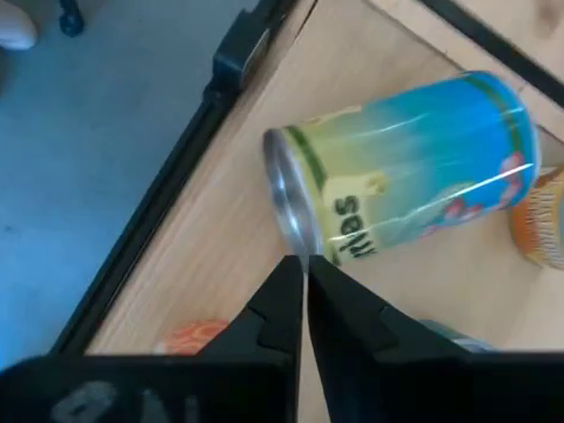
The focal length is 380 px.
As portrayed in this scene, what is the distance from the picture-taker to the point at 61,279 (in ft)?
3.141

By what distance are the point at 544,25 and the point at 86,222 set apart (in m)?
0.994

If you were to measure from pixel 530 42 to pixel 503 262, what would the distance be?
29.3cm

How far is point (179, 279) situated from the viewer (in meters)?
0.190

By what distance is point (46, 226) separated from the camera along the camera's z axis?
0.954 metres

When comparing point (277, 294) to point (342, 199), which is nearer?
point (277, 294)

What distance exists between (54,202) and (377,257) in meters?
0.987

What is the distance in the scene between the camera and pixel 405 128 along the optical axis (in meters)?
0.150

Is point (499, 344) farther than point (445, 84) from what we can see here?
Yes

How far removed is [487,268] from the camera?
22.5 cm

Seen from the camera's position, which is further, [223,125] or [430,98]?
[223,125]

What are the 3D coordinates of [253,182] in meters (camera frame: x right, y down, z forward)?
(-0.015, -0.015, 0.199)

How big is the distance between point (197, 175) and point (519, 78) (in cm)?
24.4

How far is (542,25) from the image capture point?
15.72 inches

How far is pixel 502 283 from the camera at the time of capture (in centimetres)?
22.7

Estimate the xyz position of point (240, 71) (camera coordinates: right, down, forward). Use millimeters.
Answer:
(-32, -108, 292)

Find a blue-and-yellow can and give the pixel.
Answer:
[408, 166]

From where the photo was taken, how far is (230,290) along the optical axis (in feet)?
0.641
